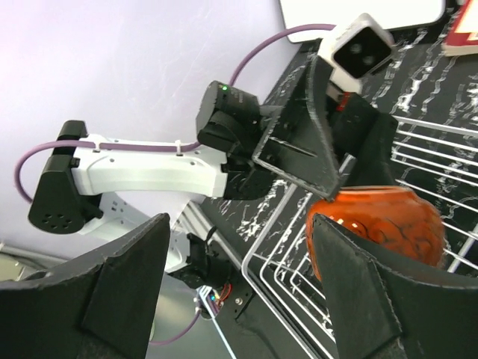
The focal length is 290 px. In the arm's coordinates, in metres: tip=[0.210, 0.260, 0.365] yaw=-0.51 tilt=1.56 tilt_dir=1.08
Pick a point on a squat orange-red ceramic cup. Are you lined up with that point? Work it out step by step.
Squat orange-red ceramic cup: at (387, 215)
Going straight down, the gripper lands at: (444, 331)
Offset right in the picture ≈ 0.054 m (measured in the arm's xy plane; from this camera angle, the point appears left of the landing spot)
Offset up in the picture ≈ 0.007 m
Picture right, in the arm's axes = (cos(yaw), sin(yaw)) = (cos(-0.51), sin(-0.51)) = (0.873, -0.488)
Picture up, in the arm's axes = (-sin(yaw), cos(yaw)) = (0.488, 0.873)
Move = offset right · picture right + offset up · picture up = 0.054 · (0.873, -0.488) + 0.007 · (0.488, 0.873) = (0.051, -0.020) m
Target = tip + move = (0.210, 0.260) + (0.051, -0.020) = (0.261, 0.240) m
Distance to move = √(0.051² + (-0.020)²) = 0.055 m
Lined up (within 0.02 m)? 0.055 ≥ 0.02, so no
